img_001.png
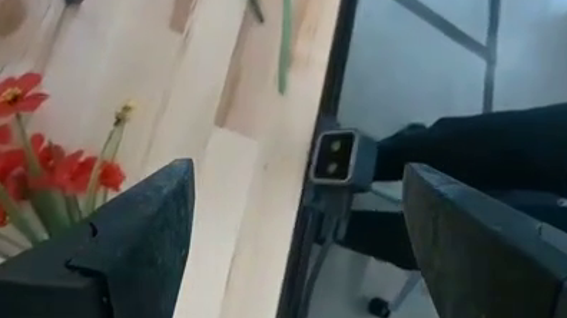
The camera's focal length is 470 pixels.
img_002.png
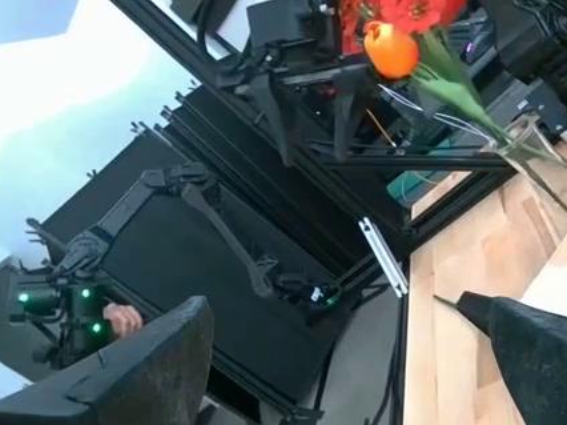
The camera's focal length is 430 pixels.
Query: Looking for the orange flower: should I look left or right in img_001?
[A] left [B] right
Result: [A] left
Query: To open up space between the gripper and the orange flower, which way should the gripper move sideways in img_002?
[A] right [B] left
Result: [B] left
